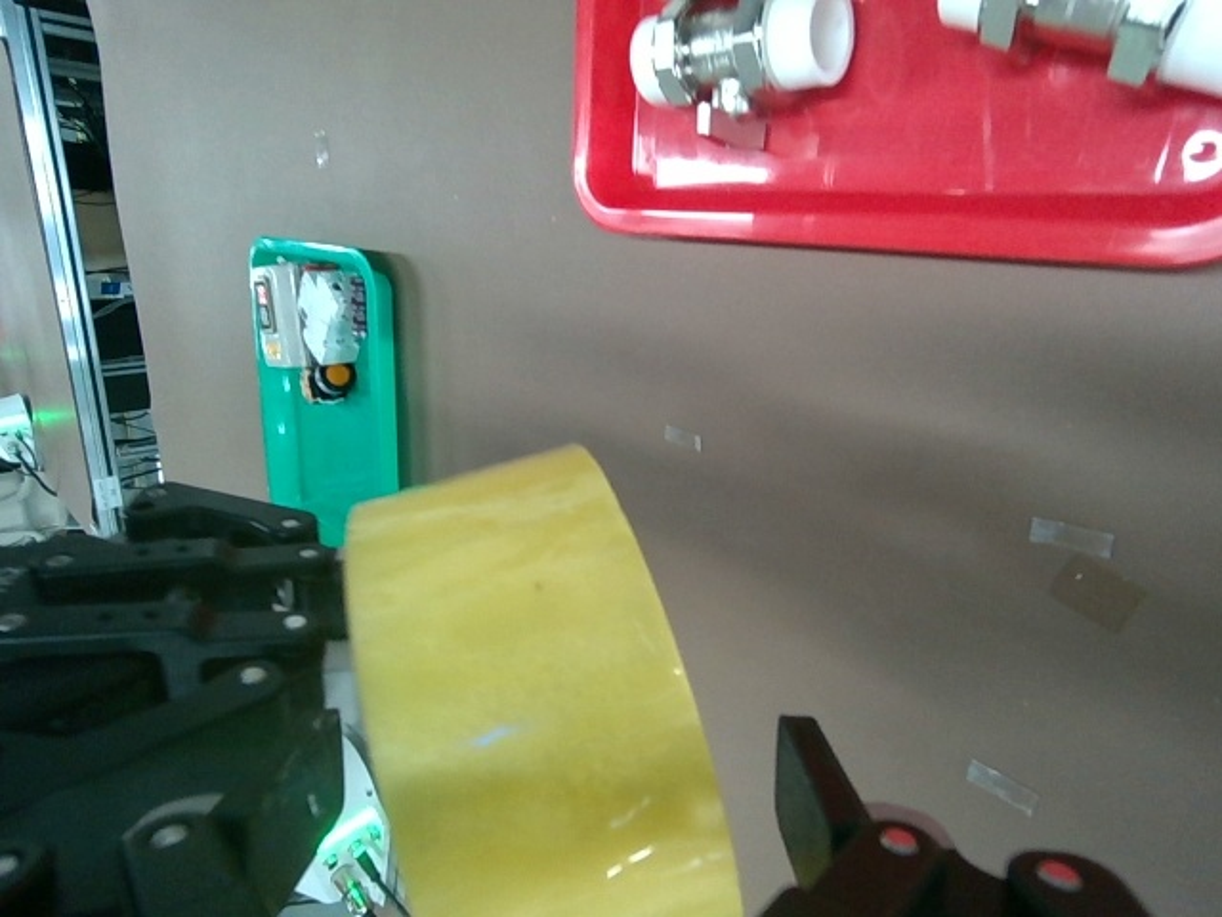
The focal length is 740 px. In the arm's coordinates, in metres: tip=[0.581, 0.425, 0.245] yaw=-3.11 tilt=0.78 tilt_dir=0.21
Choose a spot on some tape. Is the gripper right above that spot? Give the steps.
Tape: pixel (545, 768)
Spot straight below the gripper: (567, 730)
Gap right in the picture ≈ 0.016 m (as if seen from straight overhead; perspective puts the point's pixel left of the landing spot)
Gap up in the picture ≈ 0.009 m (as if seen from straight overhead; perspective puts the point's pixel below the landing spot)
Picture right, in the arm's axes = (cos(yaw), sin(yaw)) = (cos(-3.11), sin(-3.11)) = (-1.000, -0.032)
Picture up, in the arm's axes = (-sin(yaw), cos(yaw)) = (0.032, -1.000)
Move = gap right × picture right + gap up × picture up = 0.016 × (-1.000, -0.032) + 0.009 × (0.032, -1.000) = (-0.016, -0.010) m
Target = tip + move = (0.581, 0.425) + (-0.016, -0.010) = (0.565, 0.415) m
Length of the move = √((-0.016)² + (-0.010)²) = 0.019 m
Lined up (within 0.02 m)? 0.019 < 0.02, so yes
